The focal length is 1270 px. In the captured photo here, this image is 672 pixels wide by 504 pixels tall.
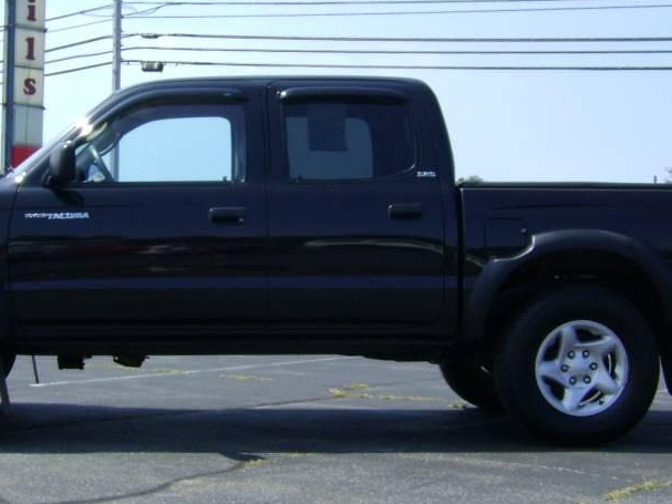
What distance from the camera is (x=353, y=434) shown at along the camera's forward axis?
7.59m

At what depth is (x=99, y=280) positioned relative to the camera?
274 inches

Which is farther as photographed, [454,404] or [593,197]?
[454,404]

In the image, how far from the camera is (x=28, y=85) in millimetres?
33497

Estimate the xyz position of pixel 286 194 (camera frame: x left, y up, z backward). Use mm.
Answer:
(280, 323, -7146)

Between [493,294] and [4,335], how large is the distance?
2.71 meters

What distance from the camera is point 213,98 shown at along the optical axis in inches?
290

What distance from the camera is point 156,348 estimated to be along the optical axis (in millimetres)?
7087

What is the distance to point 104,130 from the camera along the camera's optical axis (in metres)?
7.21

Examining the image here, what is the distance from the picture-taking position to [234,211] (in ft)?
23.2

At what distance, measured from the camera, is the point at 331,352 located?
7.30 metres

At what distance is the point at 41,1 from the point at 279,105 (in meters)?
28.4

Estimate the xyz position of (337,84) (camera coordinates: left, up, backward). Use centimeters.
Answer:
(-1, 98, -747)

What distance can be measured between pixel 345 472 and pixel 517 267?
5.42 ft

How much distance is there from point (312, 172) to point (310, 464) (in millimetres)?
1737

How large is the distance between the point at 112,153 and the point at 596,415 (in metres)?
3.11

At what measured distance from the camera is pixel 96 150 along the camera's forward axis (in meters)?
7.18

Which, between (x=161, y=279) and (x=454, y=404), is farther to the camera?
(x=454, y=404)

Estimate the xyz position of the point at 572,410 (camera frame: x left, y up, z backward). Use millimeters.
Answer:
(-1331, -891, -7222)

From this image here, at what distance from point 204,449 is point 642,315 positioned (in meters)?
2.72
